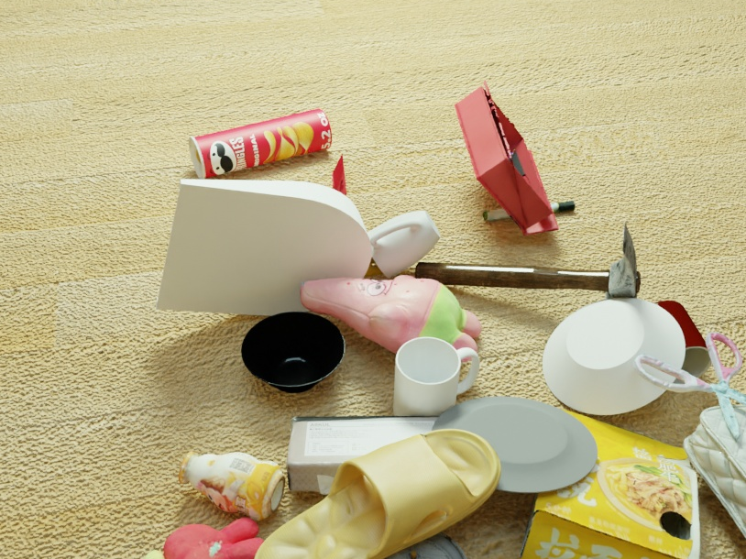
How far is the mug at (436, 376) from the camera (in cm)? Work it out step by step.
Edges: (394, 372), (478, 372)
Physical size across the view ≈ 9.9 cm
Size in the image = 478 - 394 = 84 px
Focal length ≈ 840 px
Depth = focal length · physical size / size in the image = 840 · 9.9 / 84 = 99.0 cm
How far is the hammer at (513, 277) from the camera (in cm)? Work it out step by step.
Edges: (415, 276), (631, 236)
Physical size across the view ≈ 28.5 cm
Size in the image = √((631 - 415)² + (276 - 236)²) = 220 px
Depth = focal length · physical size / size in the image = 840 · 28.5 / 220 = 108.8 cm
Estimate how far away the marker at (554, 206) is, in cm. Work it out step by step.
Edges: (482, 216), (575, 205)
Physical size across the view ≈ 14.3 cm
Size in the image = √((575 - 482)² + (216 - 205)²) = 94 px
Depth = focal length · physical size / size in the image = 840 · 14.3 / 94 = 127.8 cm
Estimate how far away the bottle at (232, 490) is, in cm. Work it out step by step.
Edges: (181, 466), (282, 496)
Physical size across the view ≈ 11.2 cm
Size in the image = √((282 - 181)² + (496 - 466)²) = 105 px
Depth = focal length · physical size / size in the image = 840 · 11.2 / 105 = 89.6 cm
